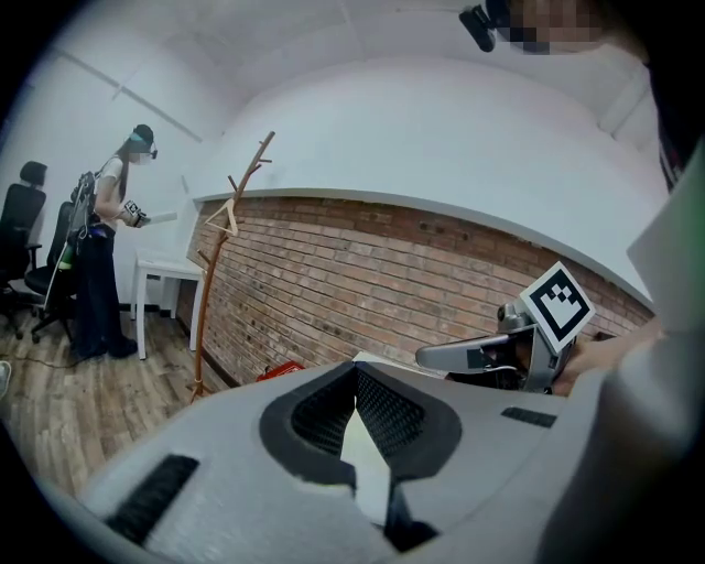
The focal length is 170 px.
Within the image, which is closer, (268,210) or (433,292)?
(433,292)

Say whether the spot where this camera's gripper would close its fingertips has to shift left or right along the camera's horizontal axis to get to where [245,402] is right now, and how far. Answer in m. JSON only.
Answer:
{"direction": "left", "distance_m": 0.054}

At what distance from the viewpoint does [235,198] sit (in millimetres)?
675

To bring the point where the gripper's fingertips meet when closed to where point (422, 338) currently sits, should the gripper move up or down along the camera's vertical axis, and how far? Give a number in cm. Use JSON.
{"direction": "down", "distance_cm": 19.2}

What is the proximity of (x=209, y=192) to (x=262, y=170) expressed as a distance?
0.789 meters

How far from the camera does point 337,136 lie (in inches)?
29.73

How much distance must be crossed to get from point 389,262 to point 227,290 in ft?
3.802

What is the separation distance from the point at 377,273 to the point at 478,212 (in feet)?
1.595

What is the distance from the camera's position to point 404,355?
0.659 meters

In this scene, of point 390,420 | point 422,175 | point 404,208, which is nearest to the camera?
point 390,420

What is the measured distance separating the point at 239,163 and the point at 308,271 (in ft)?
3.862

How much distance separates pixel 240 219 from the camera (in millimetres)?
1127

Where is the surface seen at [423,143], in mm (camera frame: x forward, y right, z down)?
(601, 326, -627)

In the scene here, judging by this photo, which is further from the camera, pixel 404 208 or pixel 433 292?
pixel 404 208

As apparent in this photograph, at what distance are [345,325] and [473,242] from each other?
2.247 ft

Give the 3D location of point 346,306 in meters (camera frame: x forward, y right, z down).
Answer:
(0.767, -0.028, 0.124)

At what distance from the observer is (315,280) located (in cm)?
83.5

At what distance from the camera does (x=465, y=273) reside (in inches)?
24.47

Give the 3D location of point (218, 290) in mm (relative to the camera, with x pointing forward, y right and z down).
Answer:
(1114, -1063, 80)

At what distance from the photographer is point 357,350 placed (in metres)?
0.724

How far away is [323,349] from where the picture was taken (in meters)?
0.776

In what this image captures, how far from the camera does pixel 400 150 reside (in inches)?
24.85

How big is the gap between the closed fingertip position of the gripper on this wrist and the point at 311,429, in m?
0.059

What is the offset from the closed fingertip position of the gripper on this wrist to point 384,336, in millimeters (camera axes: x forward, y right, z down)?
(585, 134, 192)

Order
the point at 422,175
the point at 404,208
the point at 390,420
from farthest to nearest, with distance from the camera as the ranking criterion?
the point at 404,208
the point at 422,175
the point at 390,420

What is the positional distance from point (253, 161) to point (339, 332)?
987 mm
